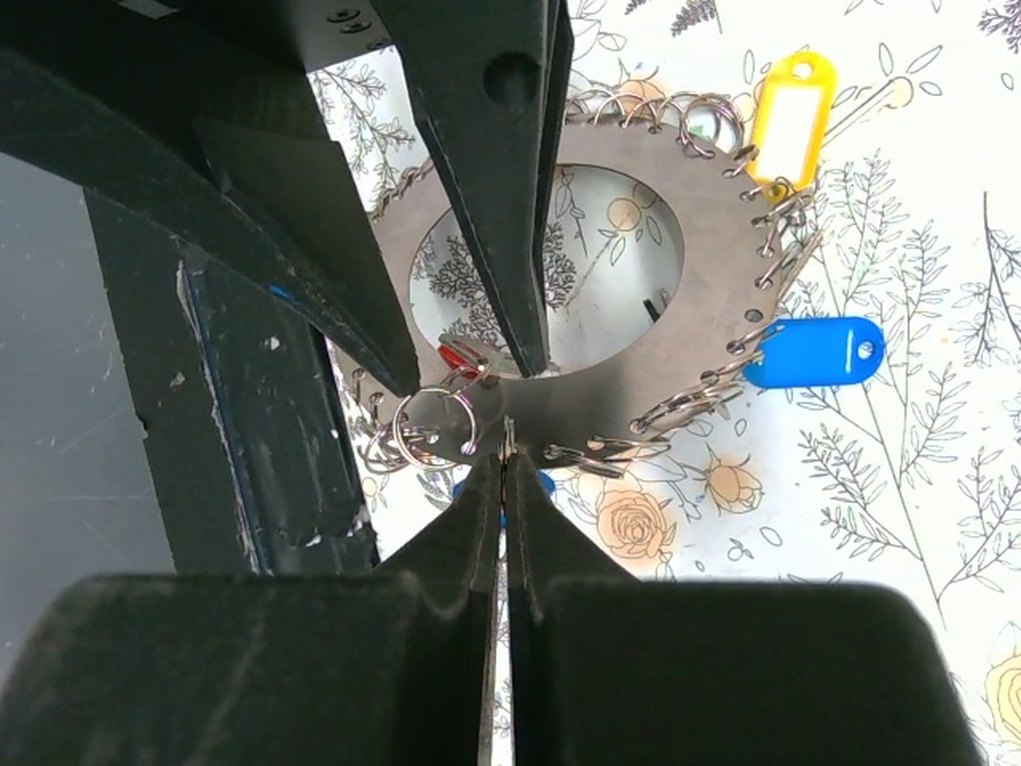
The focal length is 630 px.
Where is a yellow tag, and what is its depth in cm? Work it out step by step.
Pixel: (800, 88)
Edge pixels: (776, 180), (808, 51)
Apparent span = sqrt((808 - 776)**2 + (180 - 51)**2) = 133 px
Actual span ~ 4.1 cm
Distance from the camera = focal length * actual span / apparent span = 630 * 4.1 / 133 = 19.4 cm
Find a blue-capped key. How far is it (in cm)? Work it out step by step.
Pixel: (835, 350)
Edge pixels: (812, 320), (815, 385)
Apparent span = sqrt((815 - 812)**2 + (385 - 320)**2) = 65 px
Actual span ~ 2.1 cm
Distance from the camera = focal length * actual span / apparent span = 630 * 2.1 / 65 = 20.4 cm
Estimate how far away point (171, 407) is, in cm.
31.4
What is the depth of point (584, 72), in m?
0.228
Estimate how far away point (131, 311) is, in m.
0.319
